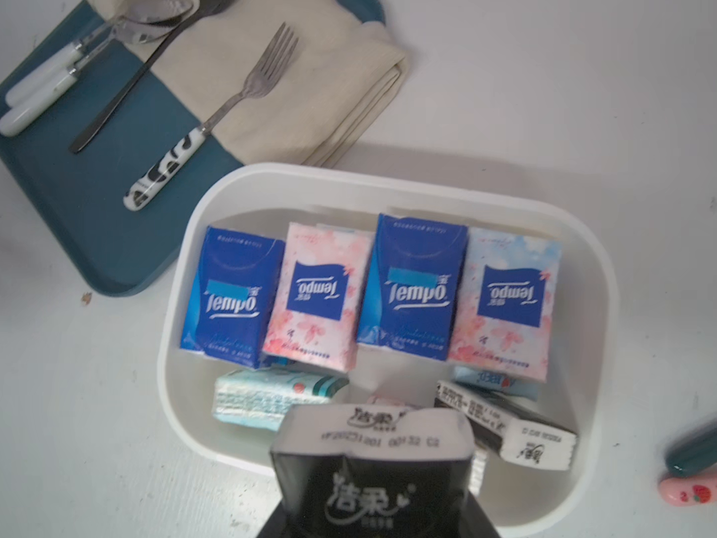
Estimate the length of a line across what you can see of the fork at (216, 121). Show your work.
Physical size ≈ 18.5 cm
Edge pixels: (133, 211), (295, 37)
Size in the image = √((295 - 133)² + (211 - 37)²) = 238 px
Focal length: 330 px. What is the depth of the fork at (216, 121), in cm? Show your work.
Distance = focal length × physical size / size in the image = 330 × 18.5 / 238 = 25.7 cm
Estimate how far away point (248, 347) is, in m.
0.201
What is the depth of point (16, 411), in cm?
27.8
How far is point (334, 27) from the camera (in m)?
0.263
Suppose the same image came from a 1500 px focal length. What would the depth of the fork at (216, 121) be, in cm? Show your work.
Distance = focal length × physical size / size in the image = 1500 × 18.5 / 238 = 116.6 cm
